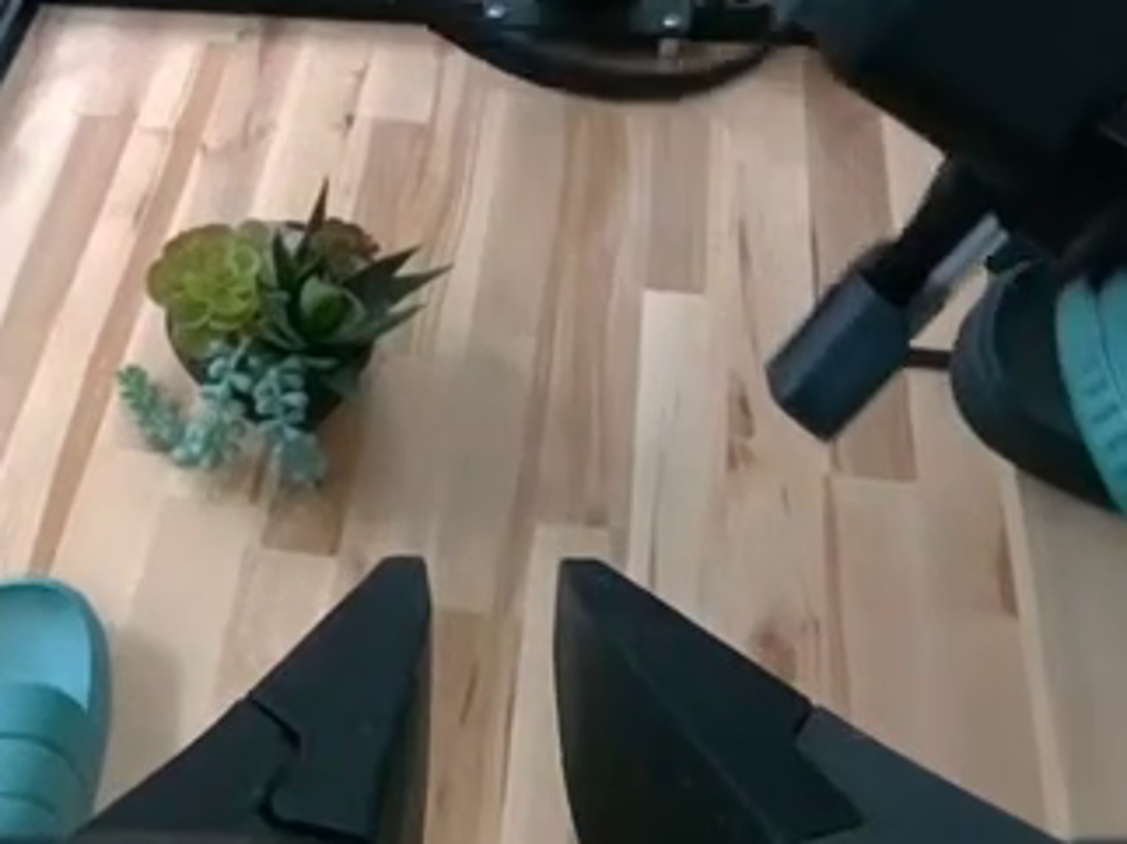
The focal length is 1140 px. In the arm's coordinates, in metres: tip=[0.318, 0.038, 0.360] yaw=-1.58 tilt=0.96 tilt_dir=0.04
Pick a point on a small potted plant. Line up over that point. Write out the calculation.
Small potted plant: at (267, 334)
Spot straight below the gripper: below the image
Gap right in the image ≈ -0.095 m
Gap up in the image ≈ 0.275 m
Image right, in the arm's axes = (cos(yaw), sin(yaw)) = (cos(-1.58), sin(-1.58)) = (-0.009, -1.000)
Image up, in the arm's axes = (-sin(yaw), cos(yaw)) = (1.000, -0.009)
Move = gap right × image right + gap up × image up = -0.095 × (-0.009, -1.000) + 0.275 × (1.000, -0.009) = (0.276, 0.093) m
New position = tip + move = (0.318, 0.038) + (0.276, 0.093) = (0.594, 0.131) m
Distance to move = √(0.276² + 0.093²) = 0.291 m
Lined up before moving (within 0.02 m)? 0.291 ≥ 0.02, so no
